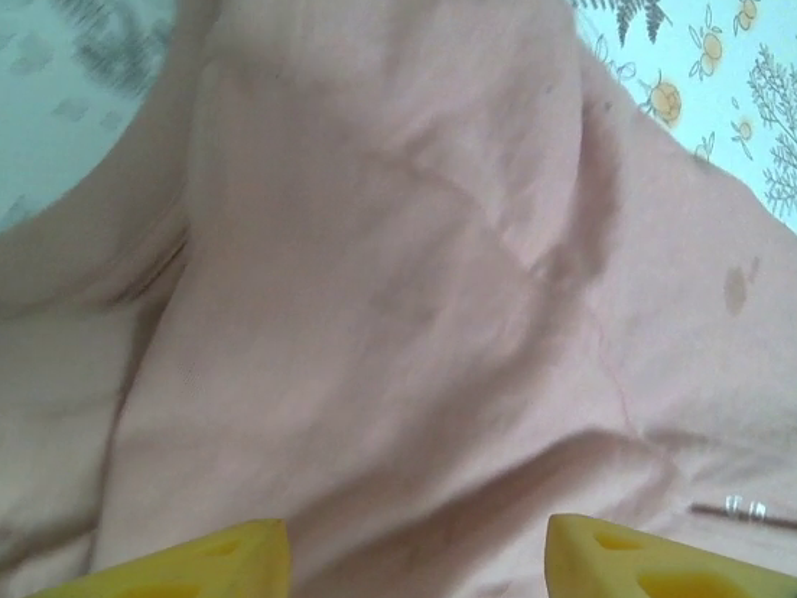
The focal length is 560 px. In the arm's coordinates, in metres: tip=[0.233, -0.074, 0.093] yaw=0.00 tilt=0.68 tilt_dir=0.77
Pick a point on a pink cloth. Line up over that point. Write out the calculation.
Pink cloth: pixel (471, 311)
Spot straight below the gripper: (277, 454)
Error right in the picture ≈ 0.068 m
Error up in the picture ≈ 0.042 m
Picture right, in the arm's axes = (cos(yaw), sin(yaw)) = (cos(0.00), sin(0.00)) = (1.000, 0.000)
Picture up, in the arm's axes = (-sin(yaw), cos(yaw)) = (0.000, 1.000)
Move = error right * picture right + error up * picture up = 0.068 * (1.000, 0.000) + 0.042 * (0.000, 1.000) = (0.068, 0.042) m
New position = tip + move = (0.233, -0.074) + (0.068, 0.042) = (0.301, -0.032) m
Distance to move = sqrt(0.068^2 + 0.042^2) = 0.080 m
Lined up before the move (within 0.02 m)? 0.080 >= 0.02, so no
